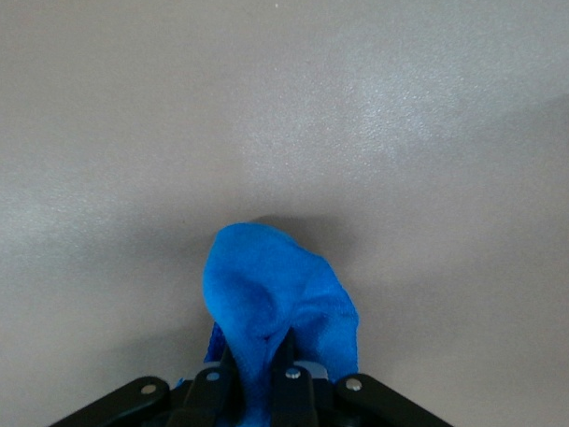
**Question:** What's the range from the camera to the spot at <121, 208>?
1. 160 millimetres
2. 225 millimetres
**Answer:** 1

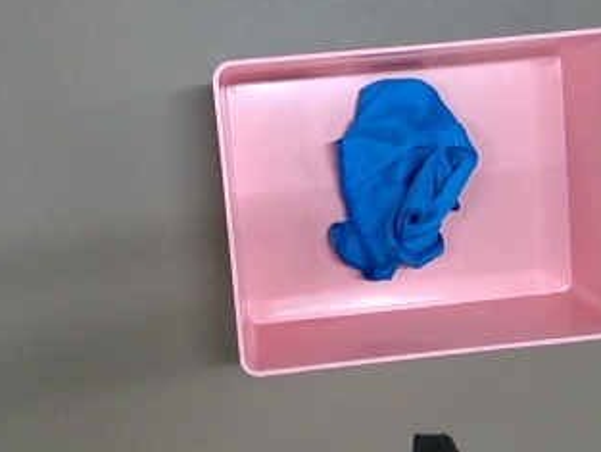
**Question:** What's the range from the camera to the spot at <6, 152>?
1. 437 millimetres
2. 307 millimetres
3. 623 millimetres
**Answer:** 3

